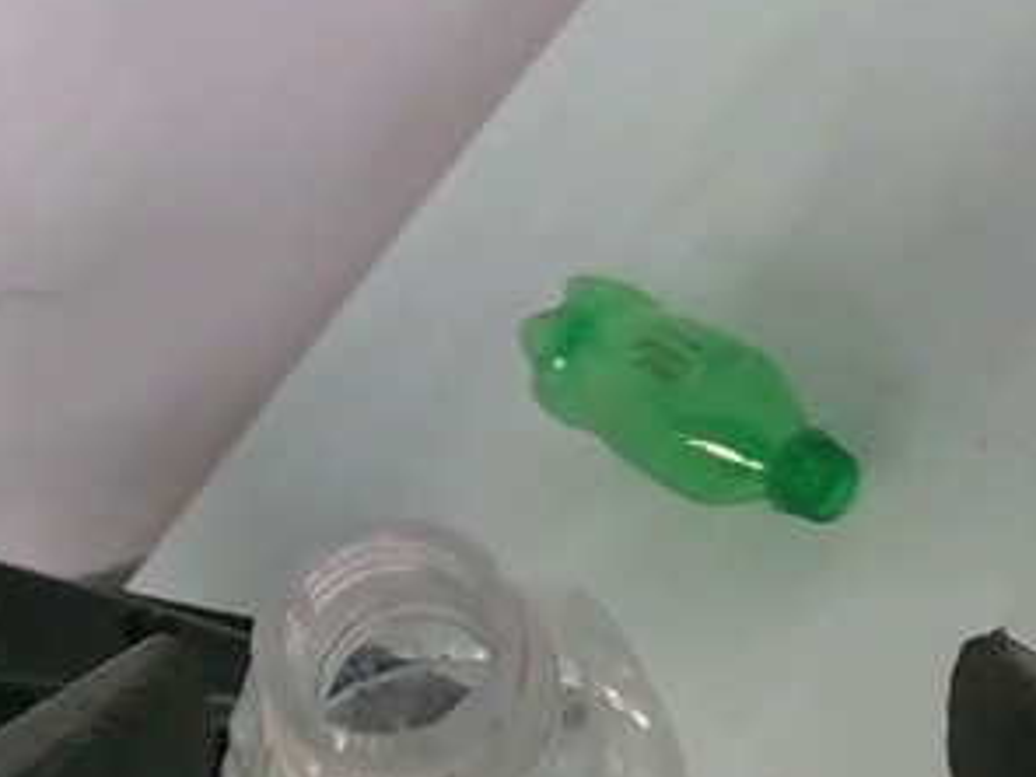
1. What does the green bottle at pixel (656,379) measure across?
5.7 centimeters.
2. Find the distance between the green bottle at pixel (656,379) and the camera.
54.7 centimeters.
